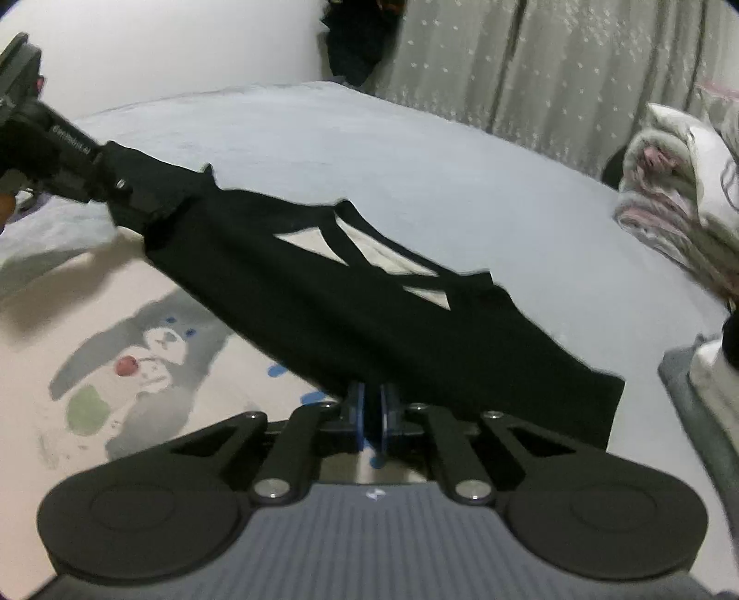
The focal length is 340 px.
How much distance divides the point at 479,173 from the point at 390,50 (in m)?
2.069

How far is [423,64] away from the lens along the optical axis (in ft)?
6.260

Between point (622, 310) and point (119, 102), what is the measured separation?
6.489 ft

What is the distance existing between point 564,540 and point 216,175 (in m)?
0.458

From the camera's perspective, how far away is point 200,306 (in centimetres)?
20.0

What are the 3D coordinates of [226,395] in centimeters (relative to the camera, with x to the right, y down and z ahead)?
(-7.3, 4.3, 15.6)

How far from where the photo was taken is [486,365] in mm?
206

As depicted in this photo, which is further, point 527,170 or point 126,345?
point 527,170

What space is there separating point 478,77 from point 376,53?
704 millimetres

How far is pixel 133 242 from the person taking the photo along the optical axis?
0.786ft

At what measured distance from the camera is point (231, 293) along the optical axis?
0.210 metres

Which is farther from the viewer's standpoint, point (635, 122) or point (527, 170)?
point (635, 122)

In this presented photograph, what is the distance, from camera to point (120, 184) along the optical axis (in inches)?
6.05

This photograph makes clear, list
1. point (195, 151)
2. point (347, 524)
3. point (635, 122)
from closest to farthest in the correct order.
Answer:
1. point (347, 524)
2. point (195, 151)
3. point (635, 122)

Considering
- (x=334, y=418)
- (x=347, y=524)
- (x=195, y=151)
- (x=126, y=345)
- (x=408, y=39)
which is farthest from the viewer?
(x=408, y=39)

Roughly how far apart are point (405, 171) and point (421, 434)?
48.3 cm

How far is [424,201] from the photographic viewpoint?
41.3 centimetres

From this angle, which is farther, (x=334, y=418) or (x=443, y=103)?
(x=443, y=103)

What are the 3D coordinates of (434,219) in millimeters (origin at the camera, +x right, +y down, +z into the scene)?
(69, -98, 372)

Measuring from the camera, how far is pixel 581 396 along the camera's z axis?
0.620 ft

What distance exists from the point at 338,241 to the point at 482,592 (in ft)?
0.891

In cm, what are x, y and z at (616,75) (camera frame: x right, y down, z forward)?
(144.3, -137.7, 129.2)

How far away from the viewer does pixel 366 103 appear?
3.675ft
